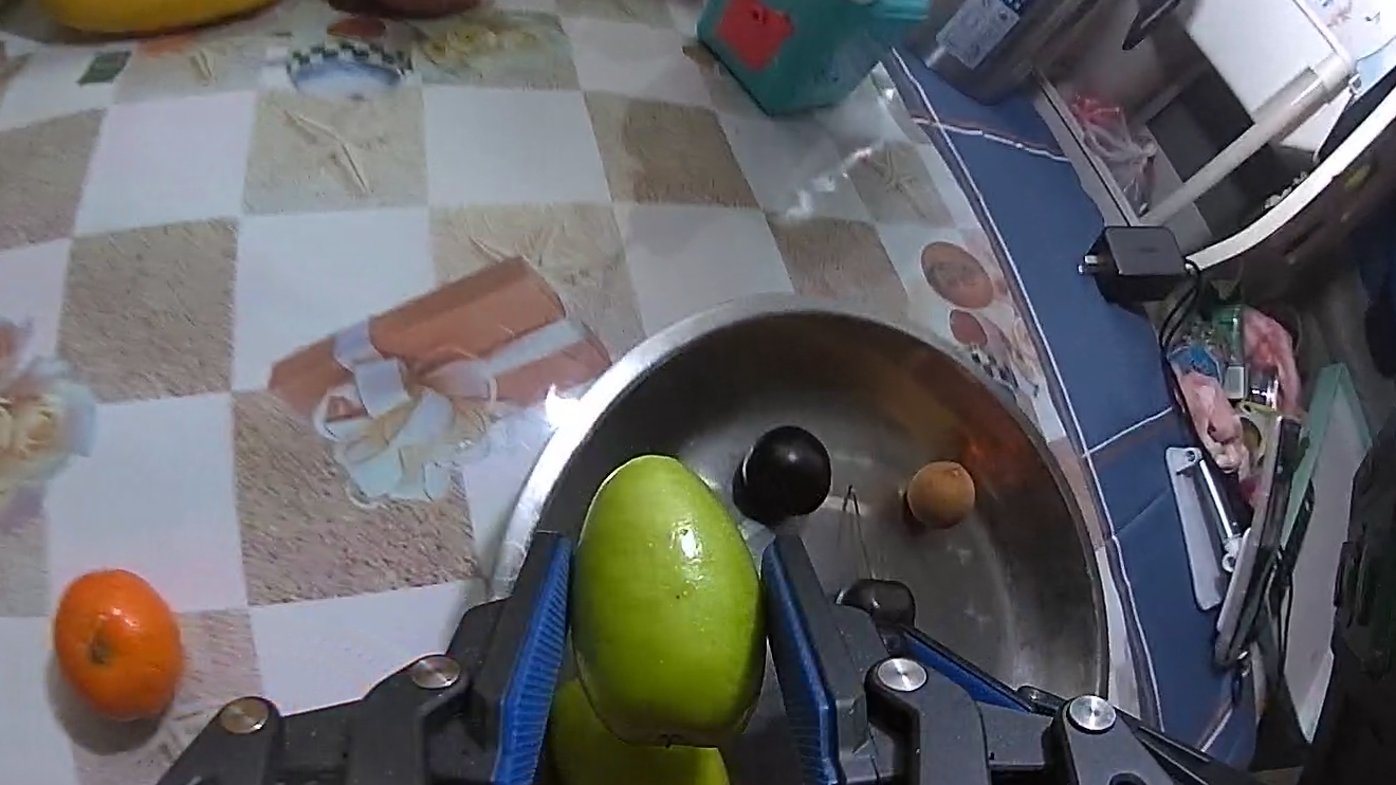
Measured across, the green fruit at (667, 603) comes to 34 mm.
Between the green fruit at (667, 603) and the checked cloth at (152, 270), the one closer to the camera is the green fruit.
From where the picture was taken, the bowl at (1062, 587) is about 218 mm away.
